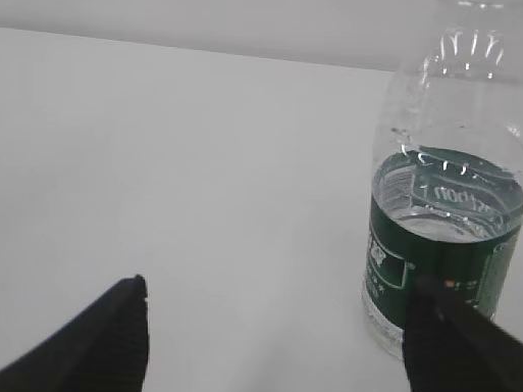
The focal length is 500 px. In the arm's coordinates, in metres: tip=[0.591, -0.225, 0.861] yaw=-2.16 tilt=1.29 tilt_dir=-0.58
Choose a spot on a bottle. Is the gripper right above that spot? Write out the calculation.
Bottle: at (455, 218)
Going straight down, the gripper lands: below the image
Offset right in the image ~ 0.065 m
Offset up in the image ~ 0.051 m
Image right, in the arm's axes = (cos(yaw), sin(yaw)) = (cos(-2.16), sin(-2.16)) = (-0.556, -0.831)
Image up, in the arm's axes = (-sin(yaw), cos(yaw)) = (0.831, -0.556)
Move = offset right * image right + offset up * image up = 0.065 * (-0.556, -0.831) + 0.051 * (0.831, -0.556) = (0.006, -0.082) m
Goal = tip + move = (0.591, -0.225) + (0.006, -0.082) = (0.597, -0.307) m
Length of the move = sqrt(0.006**2 + (-0.082)**2) = 0.082 m
Lined up (within 0.02 m)? 0.082 >= 0.02, so no
